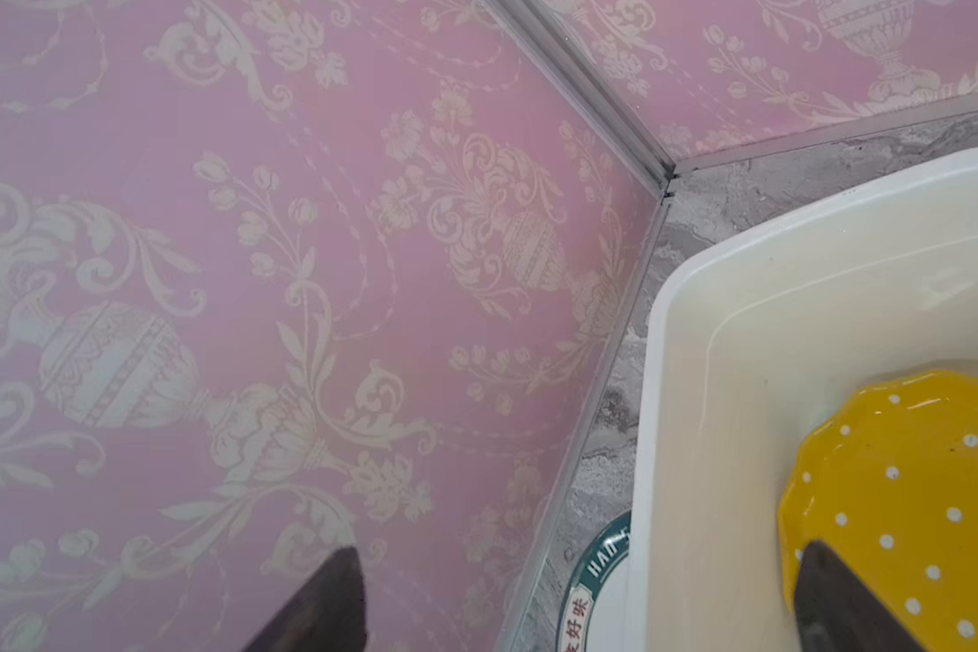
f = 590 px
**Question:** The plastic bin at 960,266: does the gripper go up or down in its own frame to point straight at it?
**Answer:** down

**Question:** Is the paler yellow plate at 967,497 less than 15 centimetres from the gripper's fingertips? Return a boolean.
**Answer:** false

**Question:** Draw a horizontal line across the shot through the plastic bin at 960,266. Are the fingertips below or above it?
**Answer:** below

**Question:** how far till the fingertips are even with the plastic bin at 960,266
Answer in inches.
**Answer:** ~9.2 inches

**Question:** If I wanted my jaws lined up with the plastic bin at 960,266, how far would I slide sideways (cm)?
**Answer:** 22.4 centimetres right

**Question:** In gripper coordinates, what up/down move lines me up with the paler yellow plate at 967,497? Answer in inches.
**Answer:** 7.8 inches down

